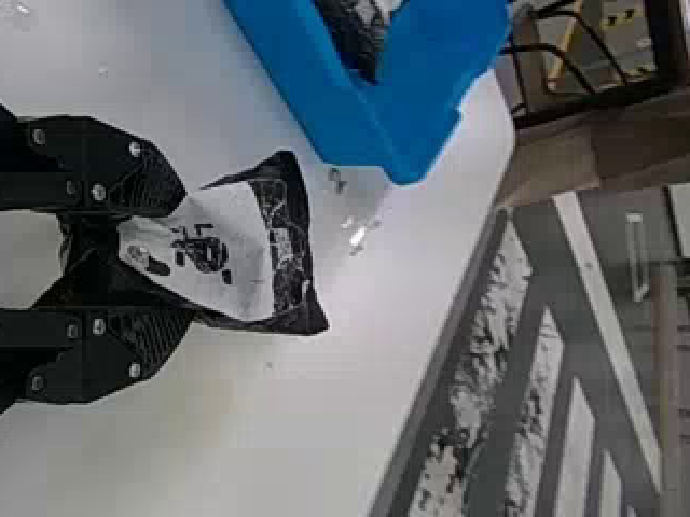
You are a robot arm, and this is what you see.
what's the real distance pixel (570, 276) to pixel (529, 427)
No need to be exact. That's roughly 1.5 m.
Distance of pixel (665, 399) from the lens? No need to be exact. 6.0 m.
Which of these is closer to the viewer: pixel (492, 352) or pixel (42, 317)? Pixel (42, 317), it seems.
